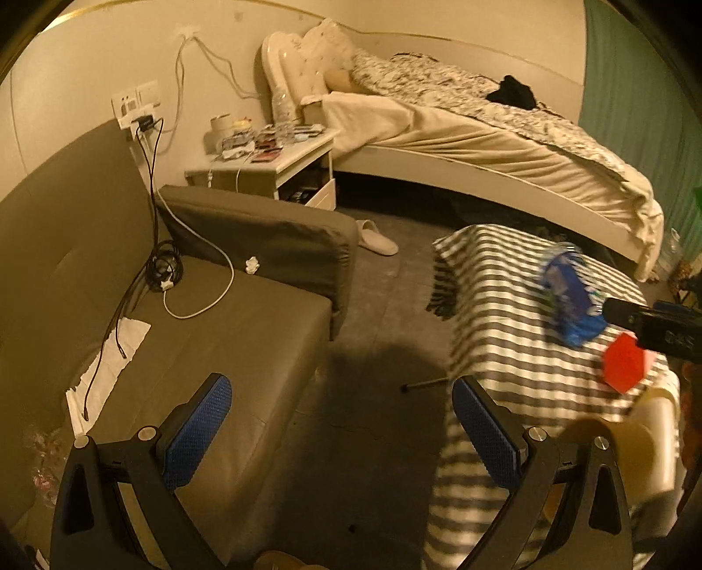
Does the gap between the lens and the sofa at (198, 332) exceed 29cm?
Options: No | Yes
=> Yes
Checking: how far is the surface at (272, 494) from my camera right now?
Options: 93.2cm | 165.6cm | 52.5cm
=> 52.5cm
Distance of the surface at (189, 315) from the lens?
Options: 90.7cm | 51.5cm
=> 51.5cm
